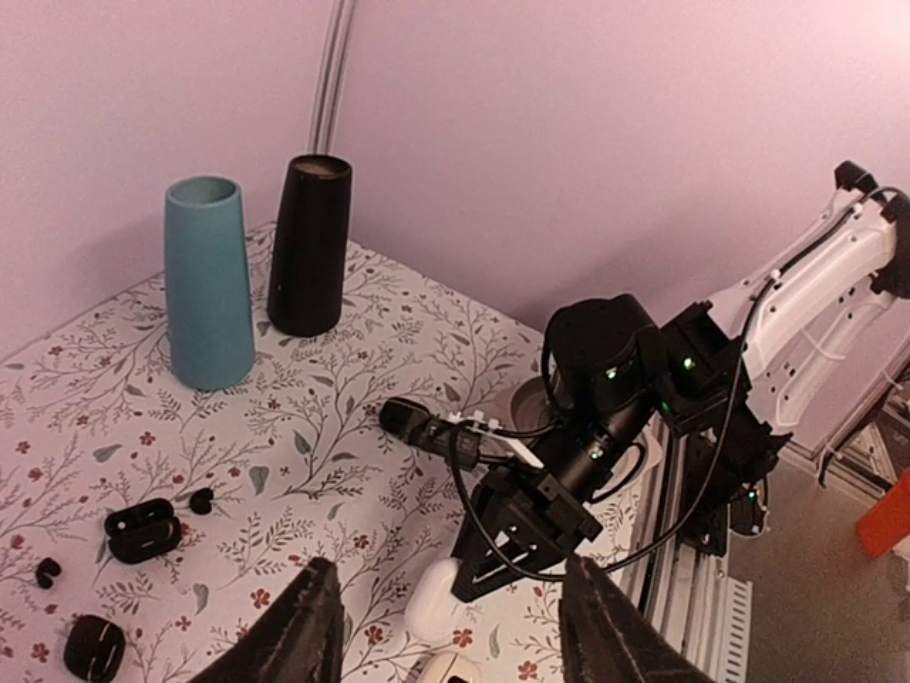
Going 10 centimetres along the direction the fingers point: short of the teal vase at [206, 271] still? Yep.
The teal vase at [206, 271] sits on which side of the fingers, left or right? Left.
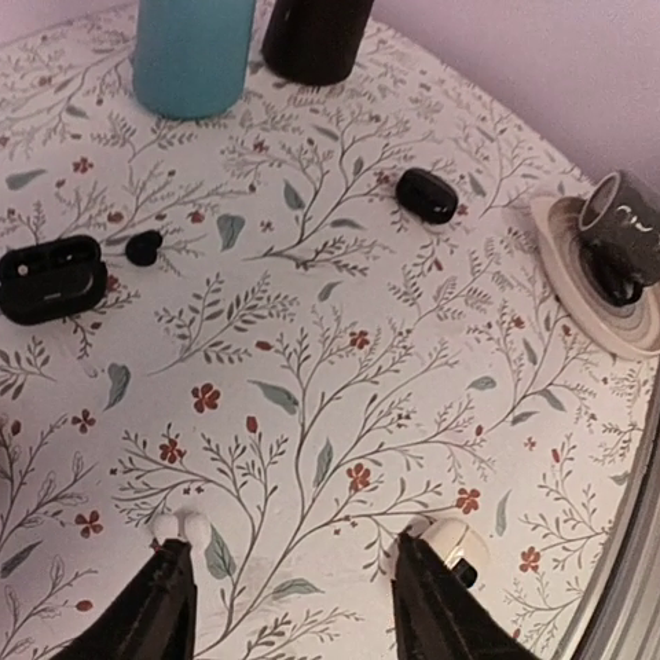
Going 10 centimetres along the direction the fingers point: short of the teal vase at [193, 41] still? Yep.
The teal vase at [193, 41] sits on which side of the fingers, left or right? Left.
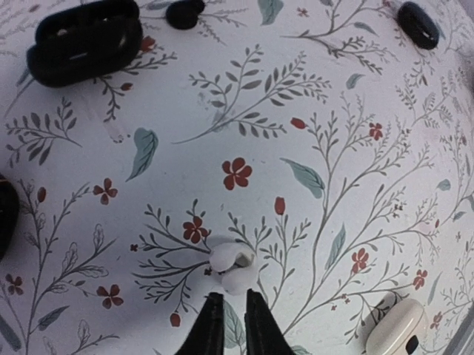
The small white case at [398, 334] sits on which side of the fingers, left or right? Right.
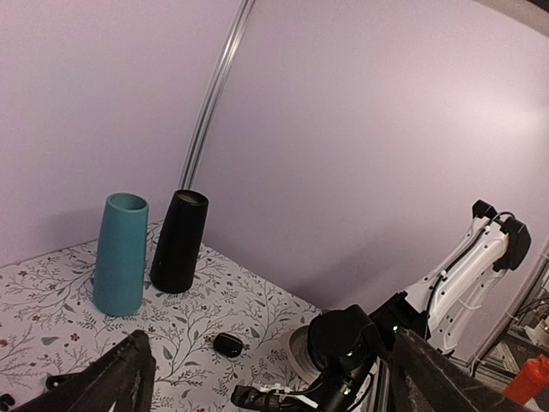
The teal vase at [123, 235] sits on which side of the fingers, left or right? Left.
